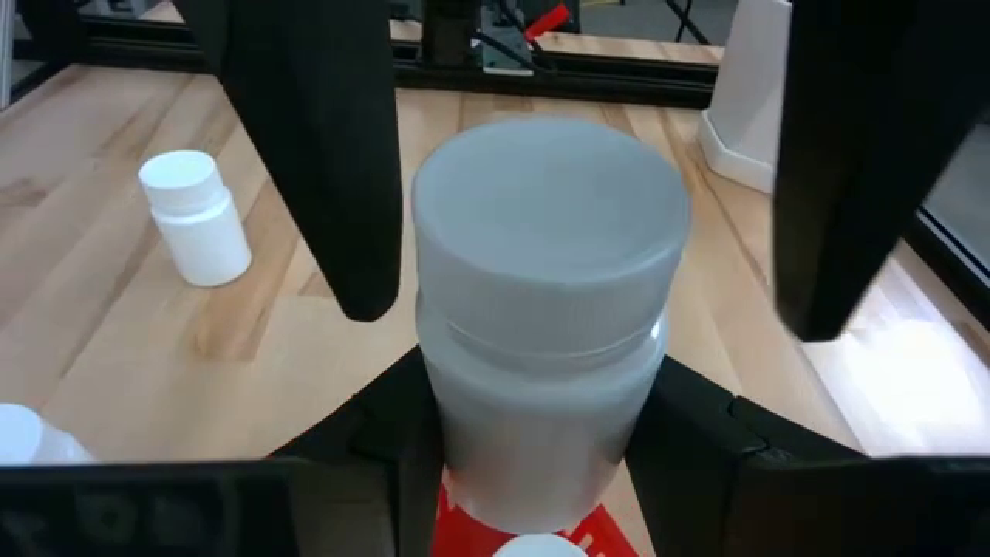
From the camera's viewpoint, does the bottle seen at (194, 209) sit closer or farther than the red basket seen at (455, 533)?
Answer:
farther
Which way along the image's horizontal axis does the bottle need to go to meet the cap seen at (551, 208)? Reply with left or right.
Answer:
right
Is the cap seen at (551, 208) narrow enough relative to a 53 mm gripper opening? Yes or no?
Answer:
yes
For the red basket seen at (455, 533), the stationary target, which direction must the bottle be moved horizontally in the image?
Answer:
right
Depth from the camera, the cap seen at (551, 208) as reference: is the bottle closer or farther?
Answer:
farther
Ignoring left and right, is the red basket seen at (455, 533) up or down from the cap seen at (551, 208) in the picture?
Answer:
down
